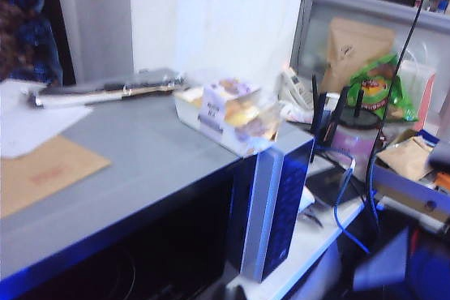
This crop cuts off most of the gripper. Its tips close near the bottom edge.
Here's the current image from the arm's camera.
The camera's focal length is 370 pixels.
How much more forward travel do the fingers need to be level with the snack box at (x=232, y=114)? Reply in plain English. Moving straight along its axis, the tool tip reaches the level of the snack box at (x=232, y=114) after 33.5 centimetres.
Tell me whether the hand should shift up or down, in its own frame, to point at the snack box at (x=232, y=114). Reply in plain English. For pointing at the snack box at (x=232, y=114), the required vertical shift in gripper coordinates is down.
